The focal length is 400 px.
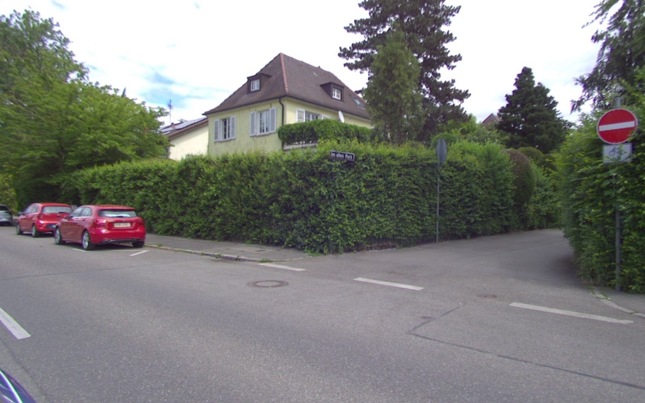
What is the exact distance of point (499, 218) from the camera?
53.1ft

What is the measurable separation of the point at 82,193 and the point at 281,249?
17.8 m

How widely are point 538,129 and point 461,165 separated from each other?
91.2 ft

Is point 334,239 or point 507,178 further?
point 507,178

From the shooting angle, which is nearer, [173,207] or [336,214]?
[336,214]

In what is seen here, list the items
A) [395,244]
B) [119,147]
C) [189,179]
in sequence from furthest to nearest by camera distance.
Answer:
1. [119,147]
2. [189,179]
3. [395,244]

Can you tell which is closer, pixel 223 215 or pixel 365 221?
pixel 365 221

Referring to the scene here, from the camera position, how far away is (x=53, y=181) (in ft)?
87.3

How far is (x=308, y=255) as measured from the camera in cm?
1103

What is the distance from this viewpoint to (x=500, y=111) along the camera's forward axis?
40.6 m

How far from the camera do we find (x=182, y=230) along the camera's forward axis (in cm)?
1665

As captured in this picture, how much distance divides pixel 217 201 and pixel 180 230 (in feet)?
10.4

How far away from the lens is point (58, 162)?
27.6 metres

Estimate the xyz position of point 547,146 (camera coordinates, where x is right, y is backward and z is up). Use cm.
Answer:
(2100, -3665, 500)

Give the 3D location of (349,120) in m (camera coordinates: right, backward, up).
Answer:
(1.89, -27.74, 5.48)

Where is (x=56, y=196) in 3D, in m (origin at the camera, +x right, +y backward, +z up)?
(-19.76, -30.09, 0.36)

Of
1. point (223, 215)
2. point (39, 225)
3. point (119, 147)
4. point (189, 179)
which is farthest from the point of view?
point (119, 147)

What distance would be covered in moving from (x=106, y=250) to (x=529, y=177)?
16.5 m

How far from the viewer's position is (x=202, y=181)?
602 inches

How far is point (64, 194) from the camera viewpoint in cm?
3124

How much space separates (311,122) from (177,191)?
10853 mm

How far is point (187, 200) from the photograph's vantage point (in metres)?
16.3

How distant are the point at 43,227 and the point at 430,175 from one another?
53.4ft
